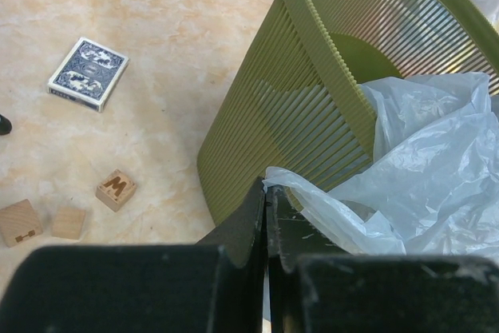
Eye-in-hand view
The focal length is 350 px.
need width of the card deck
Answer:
approx. 6.8 cm
